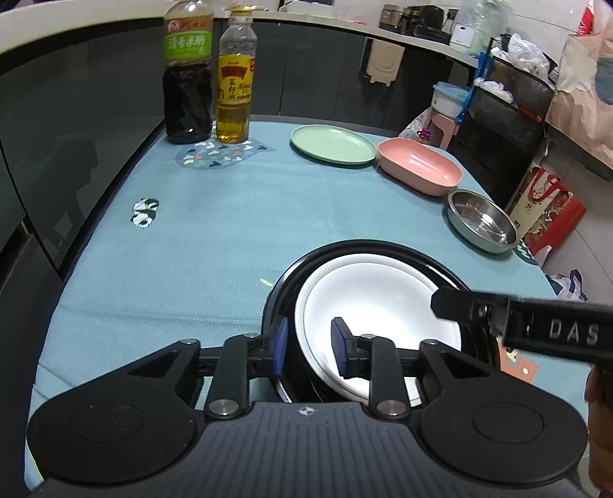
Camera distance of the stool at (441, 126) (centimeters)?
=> about 117.0 cm
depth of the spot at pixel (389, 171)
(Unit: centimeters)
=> about 40.0 cm
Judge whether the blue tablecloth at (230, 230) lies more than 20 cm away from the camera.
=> yes
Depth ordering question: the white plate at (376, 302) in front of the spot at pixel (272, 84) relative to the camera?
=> yes
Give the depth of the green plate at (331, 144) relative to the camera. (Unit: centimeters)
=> about 45.4 cm
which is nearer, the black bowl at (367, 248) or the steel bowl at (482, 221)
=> the black bowl
